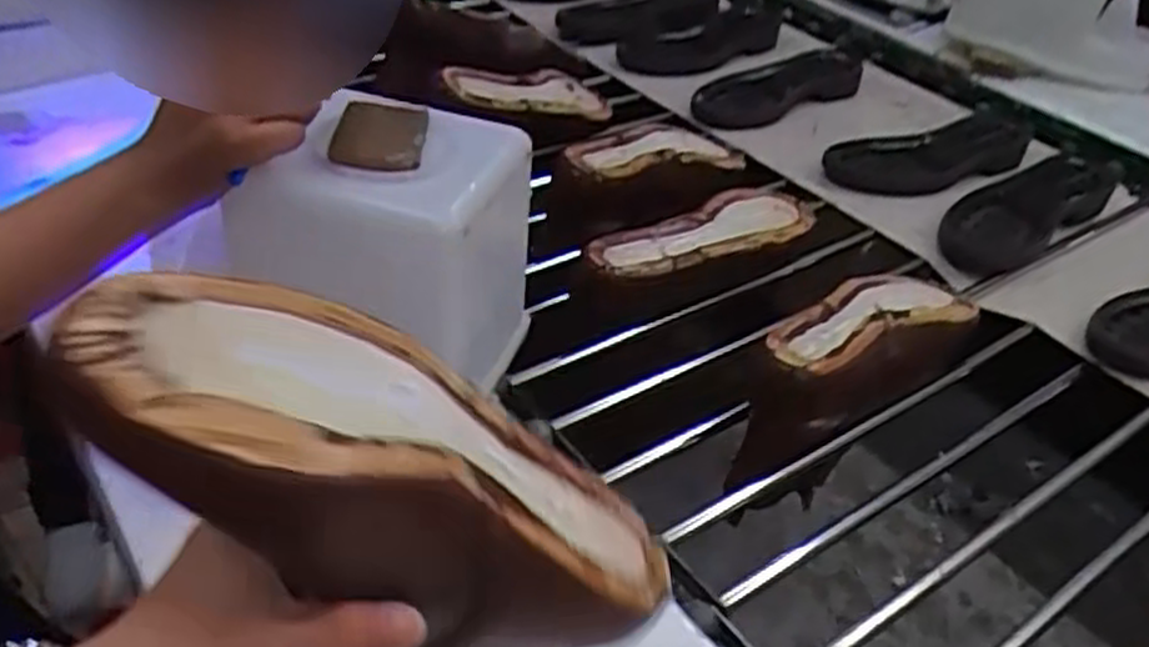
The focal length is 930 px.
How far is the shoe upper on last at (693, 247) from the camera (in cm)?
82.1
